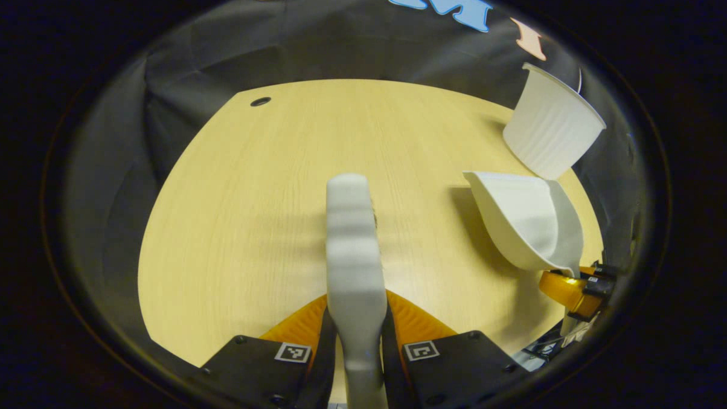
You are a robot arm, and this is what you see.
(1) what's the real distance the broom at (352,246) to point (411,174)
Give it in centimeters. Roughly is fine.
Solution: ~20 centimetres
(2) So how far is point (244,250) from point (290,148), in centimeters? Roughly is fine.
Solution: ~20 centimetres
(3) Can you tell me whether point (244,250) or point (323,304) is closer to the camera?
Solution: point (323,304)
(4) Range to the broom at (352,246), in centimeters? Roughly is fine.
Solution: ~12 centimetres
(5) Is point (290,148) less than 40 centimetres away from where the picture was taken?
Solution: yes
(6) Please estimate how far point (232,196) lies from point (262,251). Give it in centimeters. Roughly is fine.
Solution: ~12 centimetres
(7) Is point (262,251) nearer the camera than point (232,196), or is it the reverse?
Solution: point (262,251)
